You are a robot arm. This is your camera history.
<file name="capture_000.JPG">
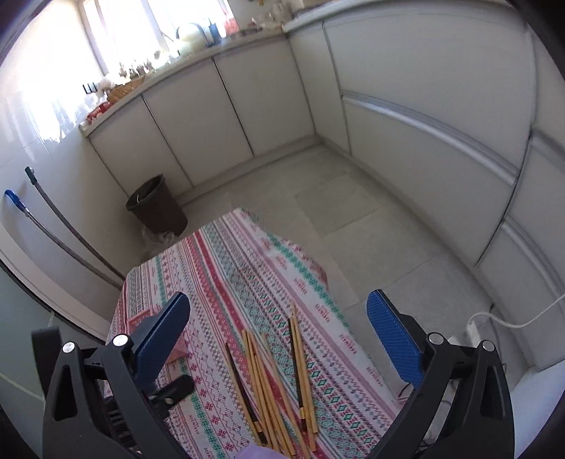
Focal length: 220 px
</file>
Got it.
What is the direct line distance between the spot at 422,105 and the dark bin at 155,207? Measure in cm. 109.2cm.
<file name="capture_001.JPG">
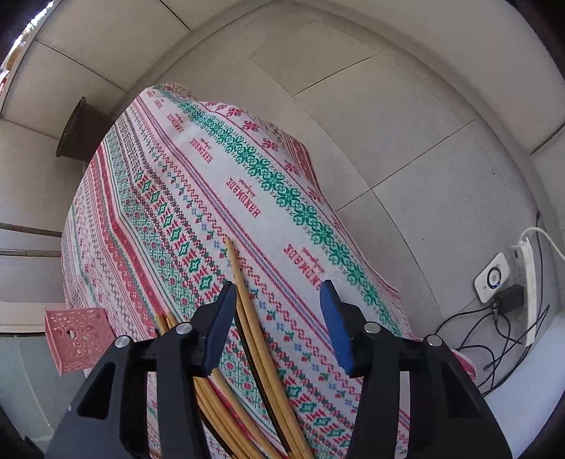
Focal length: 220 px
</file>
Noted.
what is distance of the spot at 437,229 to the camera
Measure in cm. 31.4cm.
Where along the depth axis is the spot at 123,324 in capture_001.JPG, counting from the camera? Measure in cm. 19.8cm.
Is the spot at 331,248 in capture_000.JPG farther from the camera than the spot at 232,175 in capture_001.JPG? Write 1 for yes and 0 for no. 1
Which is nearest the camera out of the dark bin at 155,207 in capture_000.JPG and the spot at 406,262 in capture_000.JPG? The spot at 406,262 in capture_000.JPG.
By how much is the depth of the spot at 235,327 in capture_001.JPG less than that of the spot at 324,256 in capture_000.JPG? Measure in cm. 58.0cm.
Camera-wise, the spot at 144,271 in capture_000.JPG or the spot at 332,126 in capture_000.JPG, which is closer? The spot at 144,271 in capture_000.JPG.
